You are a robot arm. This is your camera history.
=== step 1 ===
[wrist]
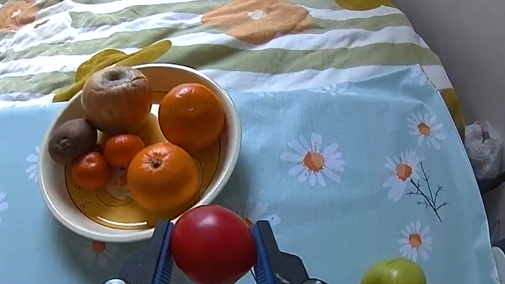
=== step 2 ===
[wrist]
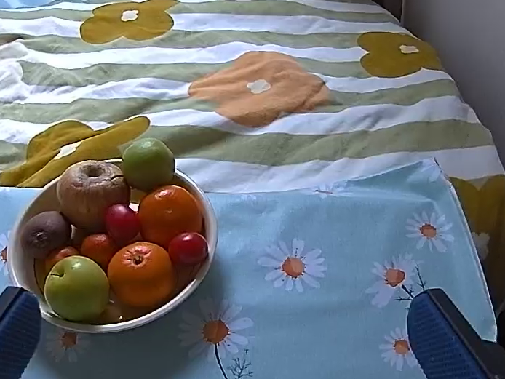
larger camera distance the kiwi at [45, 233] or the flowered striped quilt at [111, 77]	the flowered striped quilt
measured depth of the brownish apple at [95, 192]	397mm
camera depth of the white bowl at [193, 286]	360mm
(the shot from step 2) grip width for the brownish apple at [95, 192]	72mm
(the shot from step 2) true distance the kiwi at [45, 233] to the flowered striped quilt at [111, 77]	677mm
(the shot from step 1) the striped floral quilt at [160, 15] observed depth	778mm
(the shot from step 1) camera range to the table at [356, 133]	293mm
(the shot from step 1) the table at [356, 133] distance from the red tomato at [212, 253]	254mm
